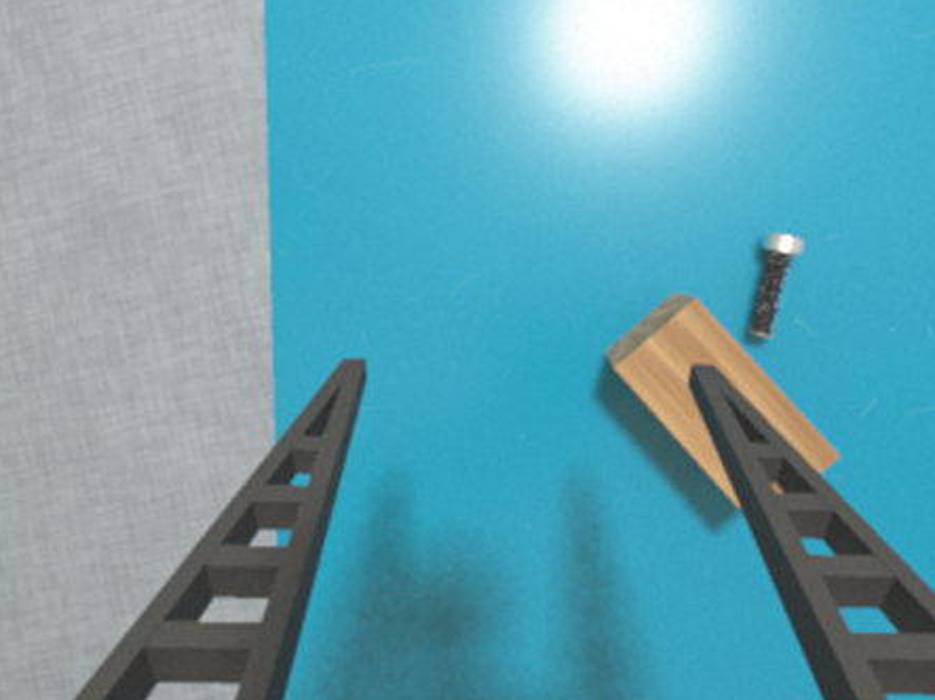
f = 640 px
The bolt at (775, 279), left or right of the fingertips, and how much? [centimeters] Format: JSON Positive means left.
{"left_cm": -10.8}

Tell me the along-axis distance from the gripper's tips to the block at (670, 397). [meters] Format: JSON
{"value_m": 0.076}

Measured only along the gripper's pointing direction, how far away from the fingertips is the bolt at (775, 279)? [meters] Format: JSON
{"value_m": 0.119}

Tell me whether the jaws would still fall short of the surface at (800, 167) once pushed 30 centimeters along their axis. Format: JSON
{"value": false}

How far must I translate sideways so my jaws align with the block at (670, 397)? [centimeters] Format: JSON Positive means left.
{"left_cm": -5.8}

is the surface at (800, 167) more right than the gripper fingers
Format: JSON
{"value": true}

